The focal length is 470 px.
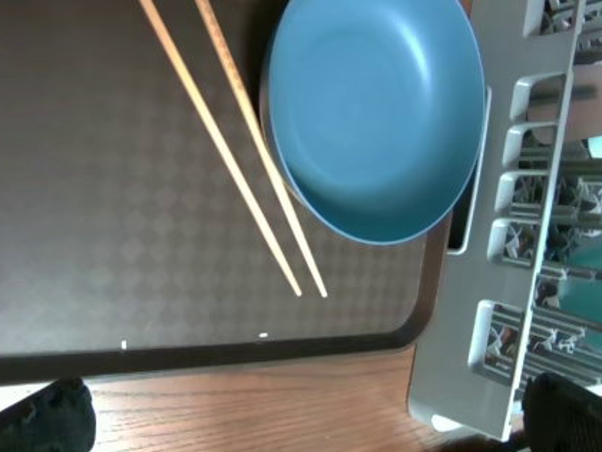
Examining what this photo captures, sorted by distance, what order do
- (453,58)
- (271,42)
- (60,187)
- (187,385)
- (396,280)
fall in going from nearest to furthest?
(60,187) → (271,42) → (187,385) → (453,58) → (396,280)

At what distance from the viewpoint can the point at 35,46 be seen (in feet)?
0.830

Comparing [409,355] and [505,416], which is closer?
[505,416]

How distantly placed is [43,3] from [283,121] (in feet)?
0.518

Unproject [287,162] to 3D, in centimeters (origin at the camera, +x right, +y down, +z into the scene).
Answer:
(-1.0, -4.6, 34.0)

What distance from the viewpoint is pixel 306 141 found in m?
0.349

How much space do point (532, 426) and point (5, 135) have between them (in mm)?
274

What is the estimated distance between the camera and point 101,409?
0.960 ft

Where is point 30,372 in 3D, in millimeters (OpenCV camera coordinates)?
(-156, 84, 266)

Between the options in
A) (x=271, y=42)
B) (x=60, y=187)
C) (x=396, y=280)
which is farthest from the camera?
(x=396, y=280)

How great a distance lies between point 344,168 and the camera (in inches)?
14.60

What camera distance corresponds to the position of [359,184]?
378 mm

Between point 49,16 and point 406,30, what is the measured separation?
25.4 centimetres

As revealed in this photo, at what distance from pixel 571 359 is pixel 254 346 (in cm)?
40.1

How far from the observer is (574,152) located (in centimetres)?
51.3

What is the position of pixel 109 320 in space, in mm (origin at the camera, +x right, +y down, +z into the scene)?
(-119, 59, 290)

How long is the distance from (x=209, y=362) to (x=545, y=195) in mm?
288

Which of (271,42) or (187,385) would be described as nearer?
(271,42)

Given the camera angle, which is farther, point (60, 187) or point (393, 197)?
point (393, 197)

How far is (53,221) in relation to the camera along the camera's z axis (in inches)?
10.52

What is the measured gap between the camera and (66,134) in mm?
266

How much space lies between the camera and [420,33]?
0.374 metres

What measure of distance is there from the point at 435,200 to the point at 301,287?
127 mm
